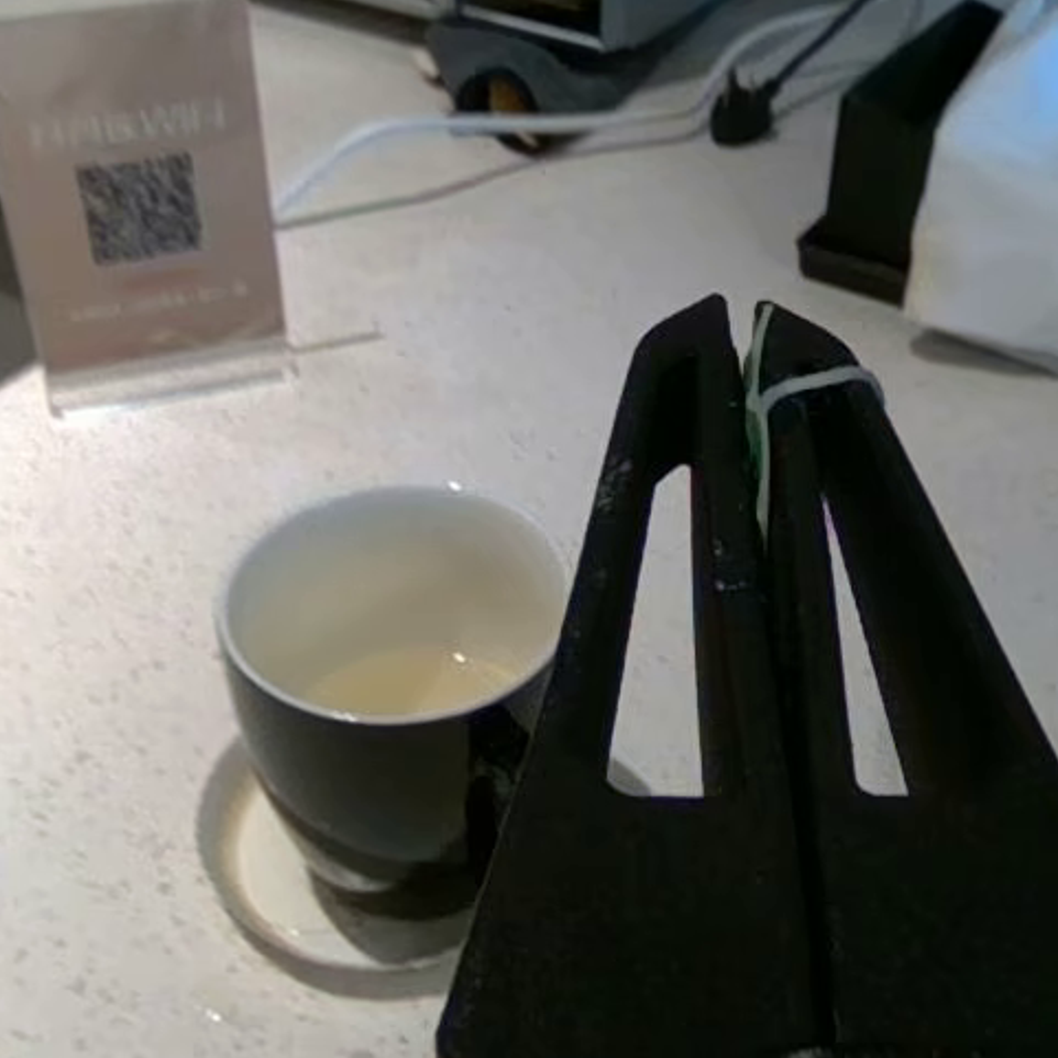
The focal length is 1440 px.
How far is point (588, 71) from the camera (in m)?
0.819
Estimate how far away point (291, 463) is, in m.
0.554
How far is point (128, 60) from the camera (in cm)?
52.2
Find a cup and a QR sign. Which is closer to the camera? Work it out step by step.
Cup: at (397, 592), depth ≈ 40.2 cm
QR sign: at (141, 207), depth ≈ 55.5 cm
Depths: 40.2 < 55.5
Answer: cup
